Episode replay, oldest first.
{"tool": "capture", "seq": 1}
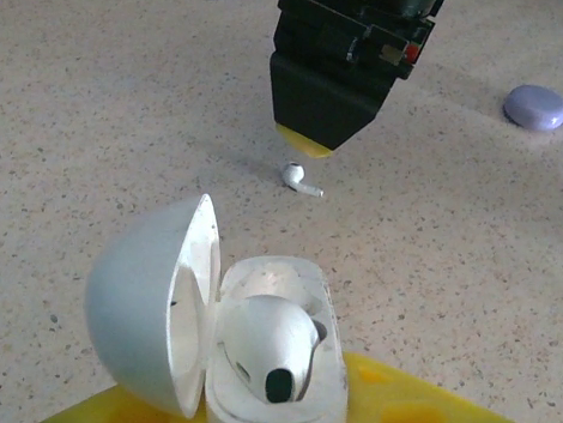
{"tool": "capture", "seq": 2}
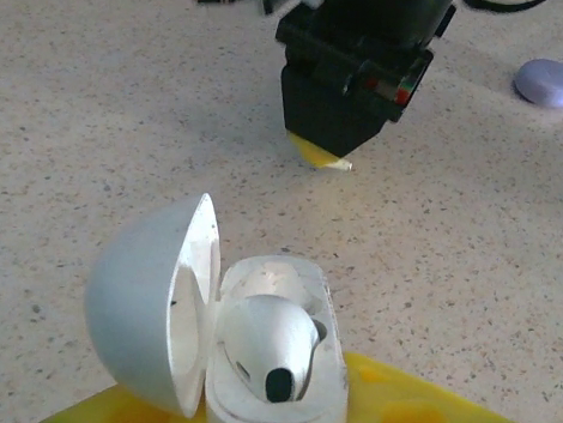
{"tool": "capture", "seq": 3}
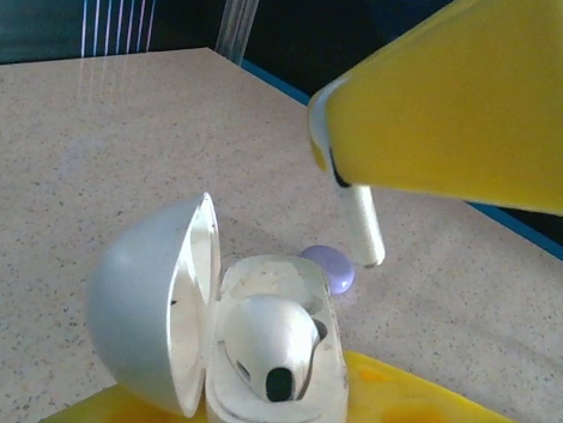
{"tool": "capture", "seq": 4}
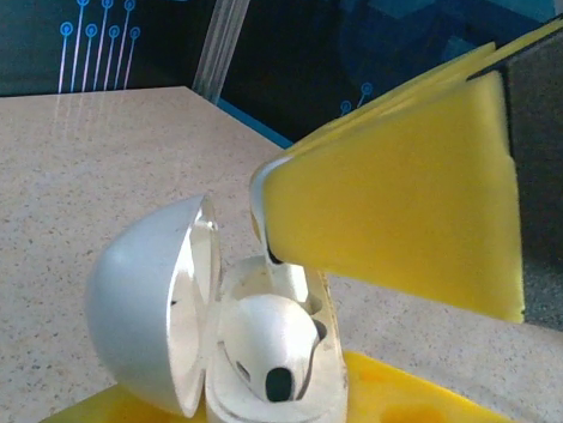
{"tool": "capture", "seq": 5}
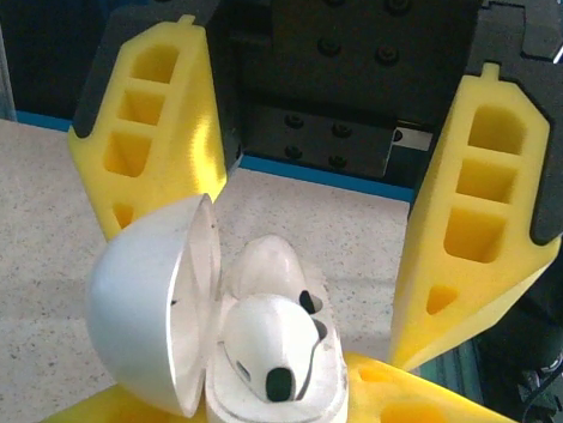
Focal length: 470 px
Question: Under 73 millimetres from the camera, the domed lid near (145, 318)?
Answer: yes

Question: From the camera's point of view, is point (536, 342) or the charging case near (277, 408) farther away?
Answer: point (536, 342)

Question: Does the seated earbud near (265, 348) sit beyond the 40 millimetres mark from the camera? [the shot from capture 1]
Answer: yes

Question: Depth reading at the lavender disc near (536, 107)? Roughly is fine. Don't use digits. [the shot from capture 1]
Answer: three hundred ninety-two millimetres

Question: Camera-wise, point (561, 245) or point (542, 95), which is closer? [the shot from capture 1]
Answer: point (561, 245)

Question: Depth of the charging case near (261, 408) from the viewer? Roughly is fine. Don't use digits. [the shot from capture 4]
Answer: fifty-nine millimetres

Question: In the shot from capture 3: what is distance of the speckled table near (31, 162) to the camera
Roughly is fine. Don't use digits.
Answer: four hundred nine millimetres

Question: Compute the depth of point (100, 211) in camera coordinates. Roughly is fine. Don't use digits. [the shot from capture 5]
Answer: one hundred one millimetres

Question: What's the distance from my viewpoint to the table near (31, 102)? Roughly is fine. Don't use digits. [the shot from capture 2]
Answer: three hundred thirty-one millimetres

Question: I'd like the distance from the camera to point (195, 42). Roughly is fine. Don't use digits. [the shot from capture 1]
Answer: four hundred forty-six millimetres

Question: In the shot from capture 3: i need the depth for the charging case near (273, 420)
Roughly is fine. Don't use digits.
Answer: fifty-eight millimetres

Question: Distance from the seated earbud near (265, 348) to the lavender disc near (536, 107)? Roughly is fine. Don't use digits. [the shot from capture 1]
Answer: four hundred eight millimetres

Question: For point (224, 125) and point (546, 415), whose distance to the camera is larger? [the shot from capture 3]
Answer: point (224, 125)

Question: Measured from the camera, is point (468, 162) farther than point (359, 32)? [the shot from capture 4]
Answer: no

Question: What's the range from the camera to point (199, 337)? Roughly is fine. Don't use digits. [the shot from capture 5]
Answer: sixty-eight millimetres

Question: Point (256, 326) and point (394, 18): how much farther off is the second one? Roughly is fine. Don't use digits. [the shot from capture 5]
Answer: fifty-two millimetres

